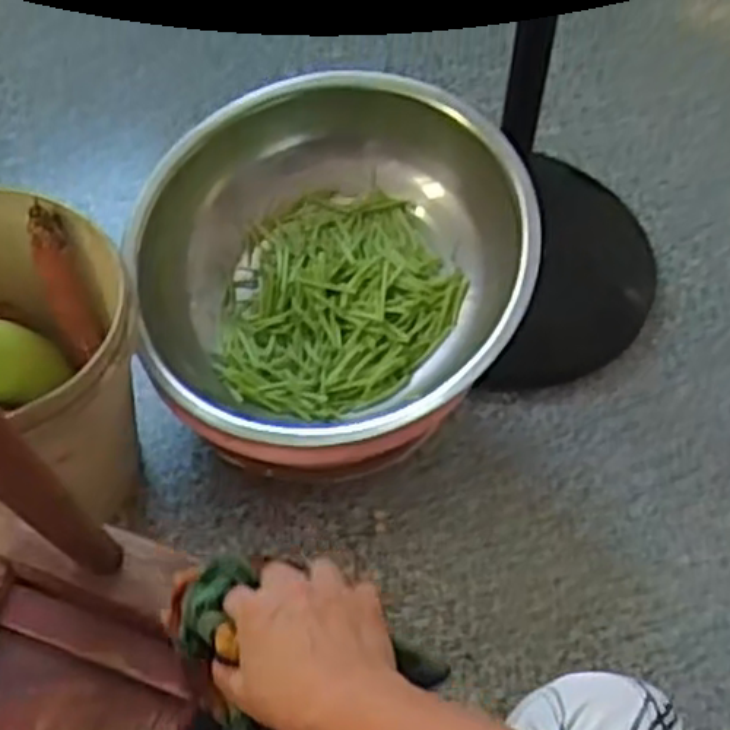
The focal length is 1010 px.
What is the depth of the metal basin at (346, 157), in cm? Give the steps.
Edge pixels: (125, 259), (539, 259)
Physical size ≈ 37.6 cm
Size in pixels = 539 - 125 = 414 px
Distance = focal length × physical size / size in pixels = 1010 × 37.6 / 414 = 91.7 cm
